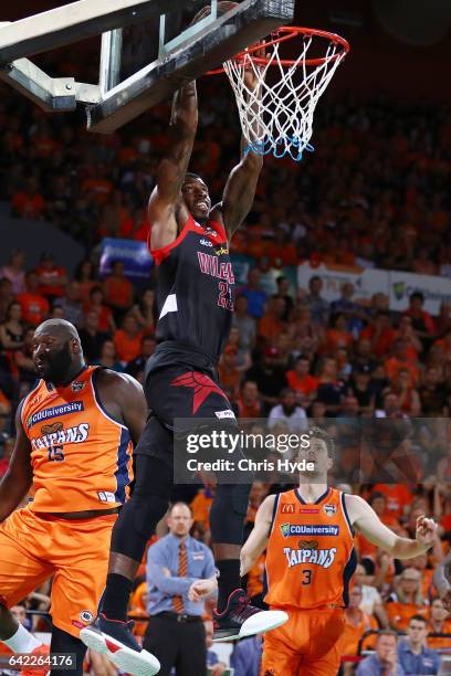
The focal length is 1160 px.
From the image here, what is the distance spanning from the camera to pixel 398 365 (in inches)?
603

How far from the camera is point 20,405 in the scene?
6.67 meters

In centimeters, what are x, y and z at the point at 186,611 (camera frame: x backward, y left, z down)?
(-884, 30, 208)

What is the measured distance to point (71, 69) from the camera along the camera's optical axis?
1666 cm

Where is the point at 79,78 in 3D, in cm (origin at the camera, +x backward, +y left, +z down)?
(-1597, 202, -357)

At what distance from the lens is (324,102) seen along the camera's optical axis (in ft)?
66.0

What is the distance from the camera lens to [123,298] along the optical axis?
14.0m

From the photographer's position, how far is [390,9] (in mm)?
18797

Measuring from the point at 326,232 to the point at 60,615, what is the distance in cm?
1213

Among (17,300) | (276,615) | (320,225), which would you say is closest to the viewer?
(276,615)

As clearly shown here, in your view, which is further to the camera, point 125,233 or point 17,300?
point 125,233

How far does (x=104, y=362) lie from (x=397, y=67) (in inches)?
429

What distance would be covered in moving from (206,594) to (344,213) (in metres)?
12.3

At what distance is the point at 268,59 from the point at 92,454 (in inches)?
91.9

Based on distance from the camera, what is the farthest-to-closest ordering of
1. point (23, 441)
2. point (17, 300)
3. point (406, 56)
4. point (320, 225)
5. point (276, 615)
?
point (406, 56) → point (320, 225) → point (17, 300) → point (23, 441) → point (276, 615)

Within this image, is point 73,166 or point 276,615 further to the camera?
point 73,166

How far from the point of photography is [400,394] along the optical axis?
14.6m

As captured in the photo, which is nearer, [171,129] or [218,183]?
[171,129]

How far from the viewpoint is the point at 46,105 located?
5473 millimetres

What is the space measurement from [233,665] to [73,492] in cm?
336

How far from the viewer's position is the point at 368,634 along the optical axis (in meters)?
9.12

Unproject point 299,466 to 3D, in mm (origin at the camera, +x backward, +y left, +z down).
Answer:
(-7469, -473, 829)

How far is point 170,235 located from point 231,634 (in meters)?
1.85
